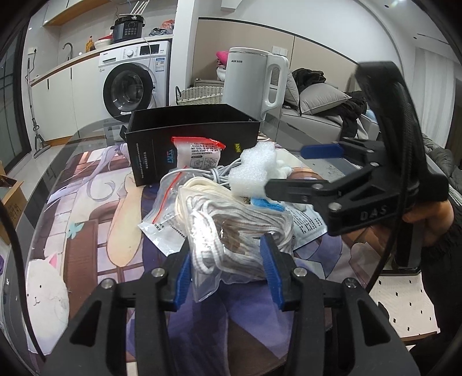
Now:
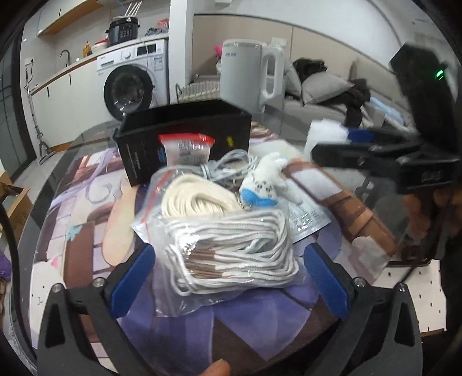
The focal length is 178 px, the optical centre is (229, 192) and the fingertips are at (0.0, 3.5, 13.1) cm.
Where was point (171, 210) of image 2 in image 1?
[186, 210]
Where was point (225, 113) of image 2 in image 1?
[235, 119]
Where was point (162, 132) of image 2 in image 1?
[174, 133]
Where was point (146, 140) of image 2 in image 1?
[157, 140]
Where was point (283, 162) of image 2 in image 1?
[287, 170]
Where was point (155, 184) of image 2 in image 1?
[165, 184]
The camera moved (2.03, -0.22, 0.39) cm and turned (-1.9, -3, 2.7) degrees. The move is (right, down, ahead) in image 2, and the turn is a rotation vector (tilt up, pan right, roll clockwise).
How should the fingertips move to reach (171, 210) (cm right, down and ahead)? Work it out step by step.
In image 1: (186, 210)
Lens distortion: small
With the camera's turn undone = (186, 210) rotated by (1.9, 3, -2.7) degrees = (197, 206)
Disparity in x = 197 − 171 = 26 px
Pixels from centre = 197 − 229 = -32 px
Depth = (focal length × move right − pixels from centre × move ahead) ÷ disparity = (178 × 2.03 − (-32) × 0.39) ÷ 26 = (361.34 − (-12.48)) ÷ 26 = 373.82 ÷ 26 = 14.4 cm
Right of the camera ≈ -4.9 cm
Down from the camera ≈ 1.6 cm
From the fingertips = (right, down, depth) − fingertips = (-4.9, 1.6, 14.4) − (0.0, 3.5, 13.1) = (-4.9, -1.9, 1.3) cm
Is that point where the fingertips would close? no
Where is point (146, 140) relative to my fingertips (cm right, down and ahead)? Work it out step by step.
In image 1: (157, 140)
Lens distortion: too large to triangulate
Estimated depth ≈ 18.5 cm
Right of the camera ≈ -9.7 cm
Down from the camera ≈ -6.1 cm
From the fingertips = (right, down, depth) − fingertips = (-9.7, -6.1, 18.5) − (0.0, 3.5, 13.1) = (-9.7, -9.6, 5.4) cm
Is that point where the fingertips would close? no
